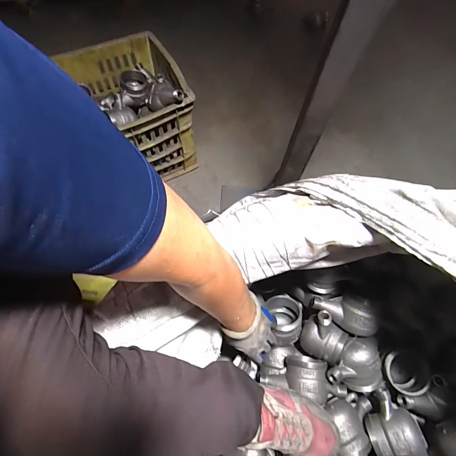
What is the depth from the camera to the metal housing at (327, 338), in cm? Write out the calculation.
Opposite edges: (303, 326), (343, 345)
Real size parallel to the image plane ≈ 8.8 cm
Size in the image = sqrt((343 - 303)^2 + (345 - 326)^2) = 44 px
Focal length ≈ 300 px
Distance = focal length * real size / size in the image = 300 * 8.8 / 44 = 60.0 cm
